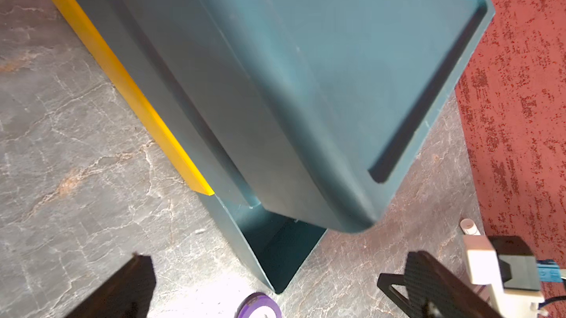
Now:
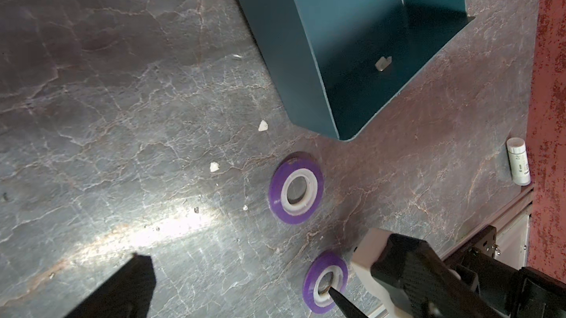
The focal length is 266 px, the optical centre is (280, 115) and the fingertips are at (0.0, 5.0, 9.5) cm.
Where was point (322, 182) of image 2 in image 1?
[281, 314]
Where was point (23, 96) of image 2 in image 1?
[47, 308]
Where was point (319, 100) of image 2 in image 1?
[256, 266]
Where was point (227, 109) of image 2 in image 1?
[194, 274]
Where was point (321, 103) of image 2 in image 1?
[257, 268]
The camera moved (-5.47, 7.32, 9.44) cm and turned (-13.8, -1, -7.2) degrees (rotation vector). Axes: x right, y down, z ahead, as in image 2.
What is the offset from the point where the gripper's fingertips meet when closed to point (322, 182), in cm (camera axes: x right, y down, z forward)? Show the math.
In image 1: (281, 314)
Lens distortion: small
Corrected for the turn = (281, 314) rotated by (13.8, 1, 7.2) degrees = (267, 227)
Shift in x = 267 - 322 = -55 px
Pixels from centre = 267 - 280 = -13 px
Depth = (focal length * move right - pixels from centre * move ahead) / shift = (266 * (-5.47) - (-13) * 9.44) / (-55) = (-1455.02 - (-122.72)) / (-55) = -1332.3 / (-55) = 24.2 cm
Right of the camera ~ 3.9 cm
Down from the camera ~ 5.8 cm
From the fingertips = (right, down, depth) - fingertips = (3.9, 5.8, 24.2) - (0.0, 5.0, 9.5) = (3.9, 0.8, 14.7) cm
Between the fingers? no
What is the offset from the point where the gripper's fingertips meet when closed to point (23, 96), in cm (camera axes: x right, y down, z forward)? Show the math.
In image 1: (47, 308)
Lens distortion: small, but non-square pixels can throw off triangulation
Estimated depth ~ 13.8 cm
Right of the camera = (x - centre x) * depth / focal length = (23 - 280) * 13.8 / 266 = -13.3 cm
Down from the camera = (y - centre y) * depth / focal length = (96 - 115) * 13.8 / 266 = -1.0 cm
From the fingertips = (right, down, depth) - fingertips = (-13.3, -1.0, 13.8) - (0.0, 5.0, 9.5) = (-13.3, -6.0, 4.3) cm
Between the fingers? no
